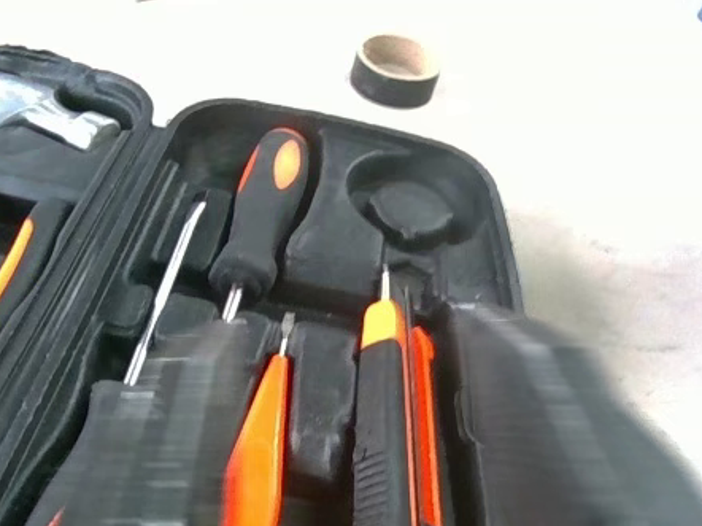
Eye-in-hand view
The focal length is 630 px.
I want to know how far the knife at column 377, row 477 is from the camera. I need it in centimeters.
About 16.3 centimeters
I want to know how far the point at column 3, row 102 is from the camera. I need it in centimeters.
About 24.9 centimeters
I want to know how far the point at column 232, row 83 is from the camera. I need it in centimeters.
About 33.5 centimeters
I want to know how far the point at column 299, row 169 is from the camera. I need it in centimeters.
About 25.4 centimeters
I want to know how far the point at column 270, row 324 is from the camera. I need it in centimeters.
About 19.9 centimeters
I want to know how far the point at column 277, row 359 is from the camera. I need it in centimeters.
About 19.2 centimeters
